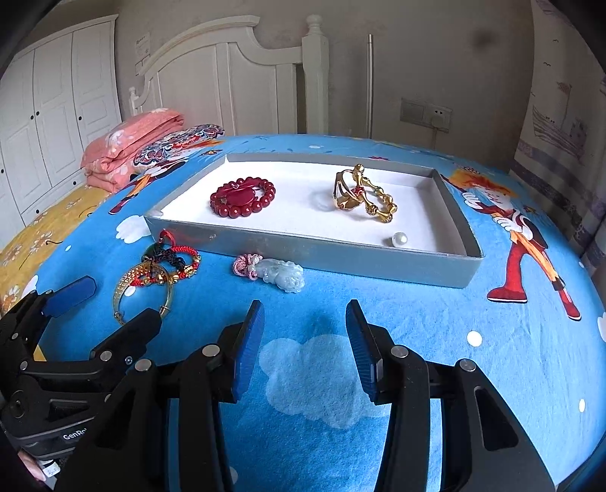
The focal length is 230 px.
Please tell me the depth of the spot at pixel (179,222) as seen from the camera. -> Around 176mm
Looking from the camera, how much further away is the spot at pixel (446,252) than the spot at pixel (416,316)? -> Around 39mm
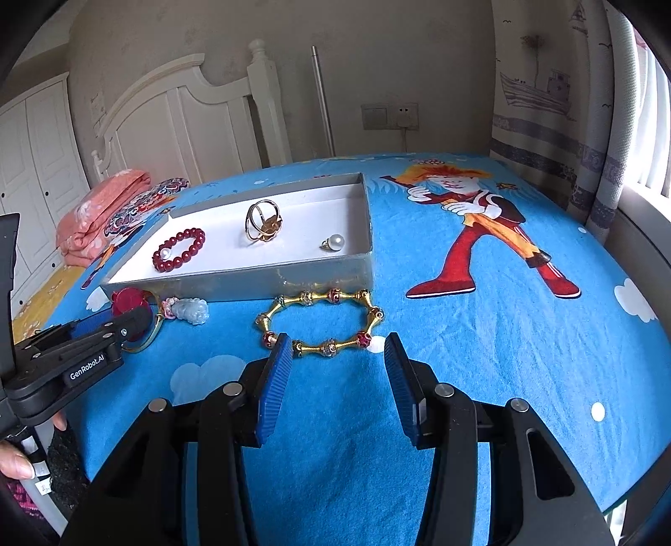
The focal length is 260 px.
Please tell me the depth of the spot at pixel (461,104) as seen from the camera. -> Around 583mm
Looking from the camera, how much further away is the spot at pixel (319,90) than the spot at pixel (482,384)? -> Around 491mm
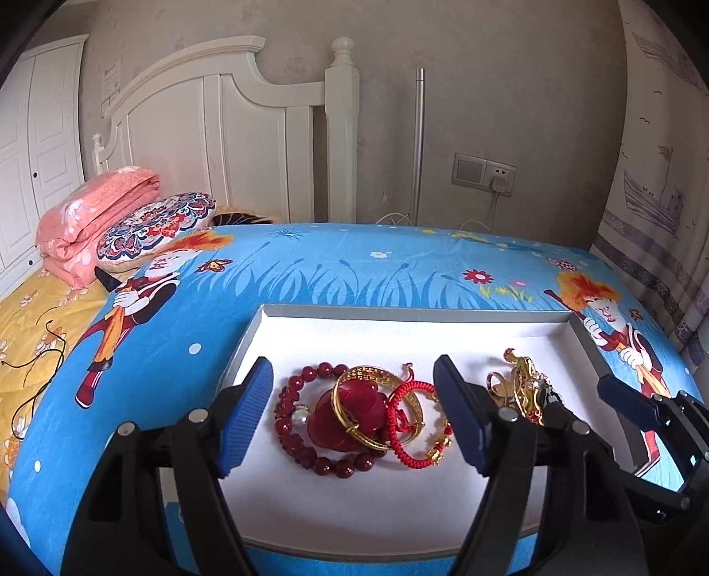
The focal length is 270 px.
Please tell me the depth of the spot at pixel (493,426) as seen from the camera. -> Around 70mm
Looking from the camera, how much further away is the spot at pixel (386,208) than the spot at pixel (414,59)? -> Around 260mm
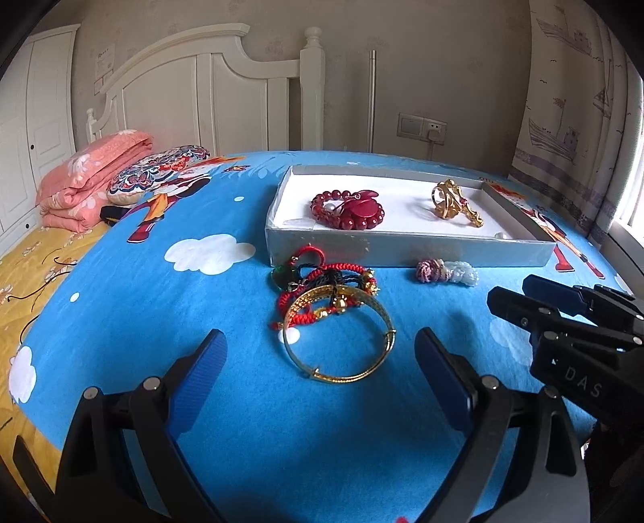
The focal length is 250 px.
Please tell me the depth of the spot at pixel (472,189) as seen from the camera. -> Around 313mm
